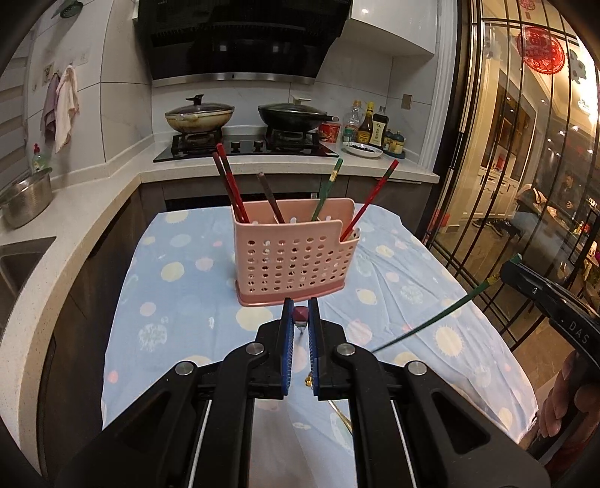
Input: Depth reading at point column 132, row 146? Answer in cm. Number only.
Output: 76.4
Input: Point column 250, row 276 and point column 421, row 111: which one is nearer to the camera?
Output: point column 250, row 276
Input: Tell me how far into the scene point column 296, row 286 sits, measured from the camera. Answer in cm. Number only.
Output: 34.7
Input: Which is at less depth: point column 255, row 423 or point column 237, row 108?
Output: point column 255, row 423
